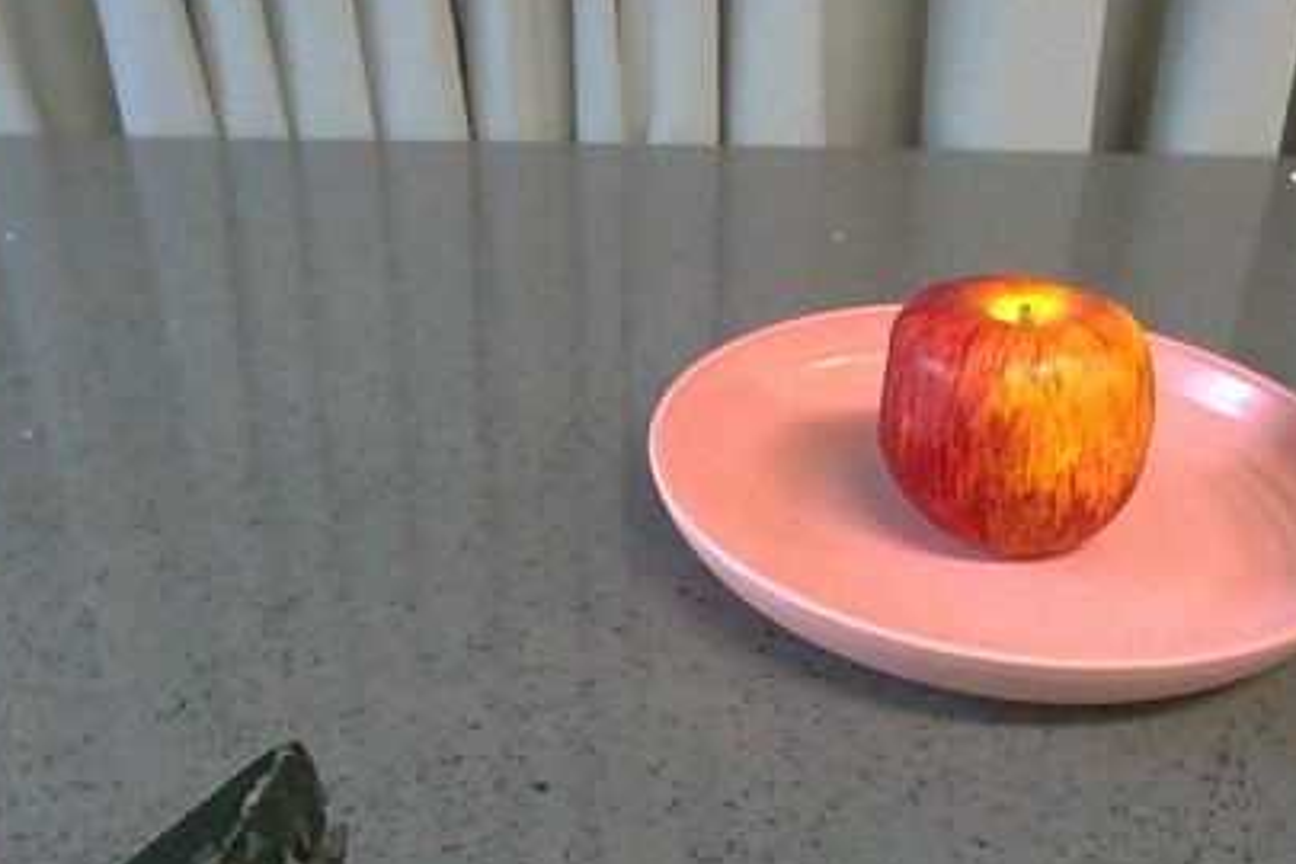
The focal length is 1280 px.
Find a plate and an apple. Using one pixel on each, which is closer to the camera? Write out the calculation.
Plate: pixel (1240, 568), depth ≈ 32.9 cm
Apple: pixel (1012, 411), depth ≈ 29.2 cm
Compare the depths: 29.2 < 32.9
Closer to the camera: apple
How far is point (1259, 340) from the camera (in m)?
0.49
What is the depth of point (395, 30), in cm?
69.2
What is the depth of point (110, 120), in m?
0.73
